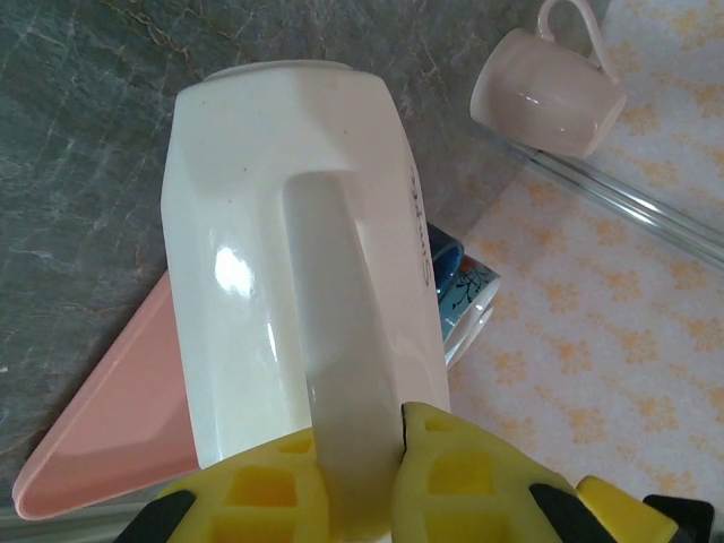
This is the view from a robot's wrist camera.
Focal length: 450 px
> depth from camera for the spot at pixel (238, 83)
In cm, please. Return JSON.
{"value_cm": 11.3}
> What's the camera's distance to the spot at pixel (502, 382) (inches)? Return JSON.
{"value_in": 25.4}
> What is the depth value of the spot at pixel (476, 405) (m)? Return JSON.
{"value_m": 0.637}
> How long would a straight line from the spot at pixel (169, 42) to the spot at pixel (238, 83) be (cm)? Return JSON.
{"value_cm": 6.4}
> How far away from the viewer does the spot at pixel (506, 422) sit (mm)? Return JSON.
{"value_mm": 622}
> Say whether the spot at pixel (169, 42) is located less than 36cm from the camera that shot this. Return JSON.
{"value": true}
